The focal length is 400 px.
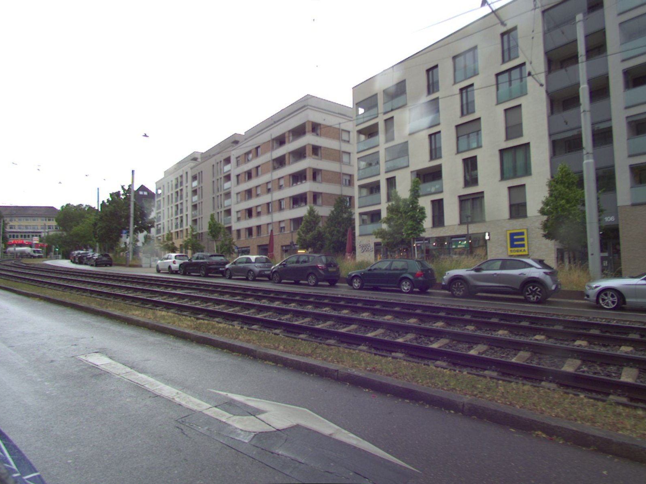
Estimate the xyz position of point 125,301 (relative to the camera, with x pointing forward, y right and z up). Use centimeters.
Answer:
(1214, -598, -176)

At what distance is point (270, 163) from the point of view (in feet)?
185

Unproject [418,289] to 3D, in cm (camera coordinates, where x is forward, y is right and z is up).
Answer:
(1650, 390, -189)

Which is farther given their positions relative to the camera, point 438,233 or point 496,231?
point 438,233

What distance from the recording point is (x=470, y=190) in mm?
32097

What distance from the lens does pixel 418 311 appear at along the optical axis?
433 inches

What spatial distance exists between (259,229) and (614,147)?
1751 inches

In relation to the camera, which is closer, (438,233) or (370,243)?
(438,233)

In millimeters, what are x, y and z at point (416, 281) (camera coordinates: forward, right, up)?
(16531, 3813, -1586)

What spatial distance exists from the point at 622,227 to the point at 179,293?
25179 millimetres

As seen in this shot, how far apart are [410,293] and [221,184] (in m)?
58.3

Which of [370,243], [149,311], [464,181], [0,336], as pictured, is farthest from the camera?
[370,243]

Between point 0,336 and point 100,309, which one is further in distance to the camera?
point 100,309

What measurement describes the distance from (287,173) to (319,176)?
187 inches

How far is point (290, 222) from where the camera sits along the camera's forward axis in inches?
2060

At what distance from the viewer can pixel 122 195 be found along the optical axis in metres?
47.3

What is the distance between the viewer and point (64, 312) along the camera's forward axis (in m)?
9.80

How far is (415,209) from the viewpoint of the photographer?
21.0 meters

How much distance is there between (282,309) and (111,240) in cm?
5084

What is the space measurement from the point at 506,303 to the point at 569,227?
7.55m

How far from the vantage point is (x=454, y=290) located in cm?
1547

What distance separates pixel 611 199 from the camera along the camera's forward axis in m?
24.8

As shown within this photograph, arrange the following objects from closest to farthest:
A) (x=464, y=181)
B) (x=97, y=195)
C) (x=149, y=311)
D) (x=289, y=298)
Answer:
(x=149, y=311) < (x=289, y=298) < (x=464, y=181) < (x=97, y=195)
